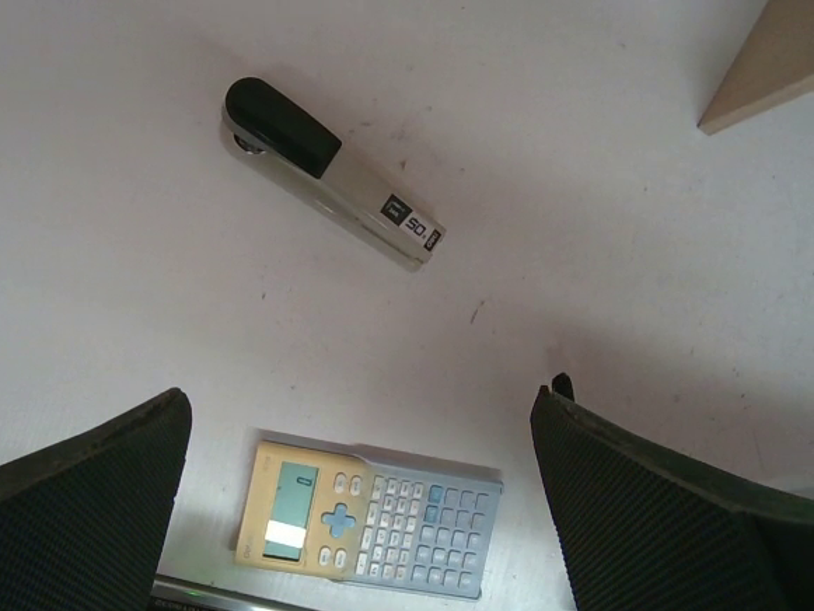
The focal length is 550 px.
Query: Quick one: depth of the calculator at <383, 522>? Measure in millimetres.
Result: 345 mm.
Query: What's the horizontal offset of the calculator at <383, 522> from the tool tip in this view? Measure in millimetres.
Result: 13 mm right.
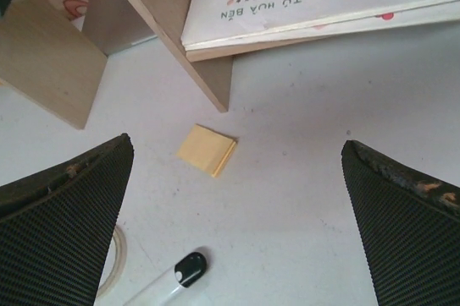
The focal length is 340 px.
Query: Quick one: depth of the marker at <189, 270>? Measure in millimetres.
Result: 348 mm.
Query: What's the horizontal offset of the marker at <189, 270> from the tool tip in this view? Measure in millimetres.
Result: 52 mm left.
